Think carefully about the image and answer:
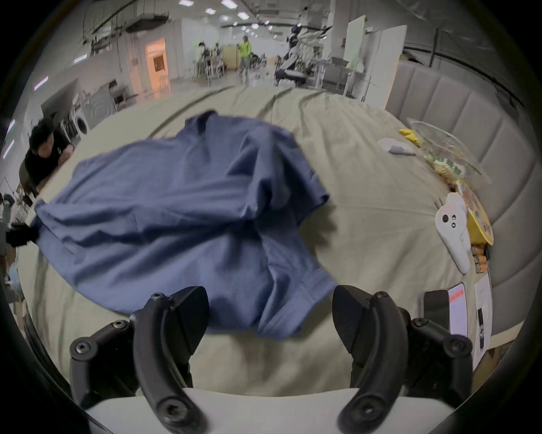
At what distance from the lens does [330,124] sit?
0.34m

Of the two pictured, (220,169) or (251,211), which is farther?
(220,169)

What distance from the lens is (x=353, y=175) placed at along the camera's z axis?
23.2cm

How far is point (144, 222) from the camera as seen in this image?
178mm

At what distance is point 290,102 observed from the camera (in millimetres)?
434

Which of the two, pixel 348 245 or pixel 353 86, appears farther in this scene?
pixel 353 86

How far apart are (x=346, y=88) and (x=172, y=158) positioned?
12.886ft

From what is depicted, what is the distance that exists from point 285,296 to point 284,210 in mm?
103

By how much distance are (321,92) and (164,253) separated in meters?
0.87

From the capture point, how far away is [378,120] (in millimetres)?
450

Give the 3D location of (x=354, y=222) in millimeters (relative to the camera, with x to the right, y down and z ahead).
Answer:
(102, 7, 180)

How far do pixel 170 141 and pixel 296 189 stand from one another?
0.24 m

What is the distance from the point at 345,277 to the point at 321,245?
42mm

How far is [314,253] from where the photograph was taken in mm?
156

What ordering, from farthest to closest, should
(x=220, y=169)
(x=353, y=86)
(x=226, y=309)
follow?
1. (x=353, y=86)
2. (x=220, y=169)
3. (x=226, y=309)

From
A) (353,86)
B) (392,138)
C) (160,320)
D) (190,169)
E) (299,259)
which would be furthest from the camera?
(353,86)

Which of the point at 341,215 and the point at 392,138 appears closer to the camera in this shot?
the point at 341,215

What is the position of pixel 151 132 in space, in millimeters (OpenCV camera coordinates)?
(-313, -222, 303)

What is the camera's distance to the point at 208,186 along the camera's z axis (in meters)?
0.21

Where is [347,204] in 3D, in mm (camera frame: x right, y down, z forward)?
(100, -17, 196)

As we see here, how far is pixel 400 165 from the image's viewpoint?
276mm

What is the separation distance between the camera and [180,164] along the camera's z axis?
0.20m

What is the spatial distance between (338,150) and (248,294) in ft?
0.93
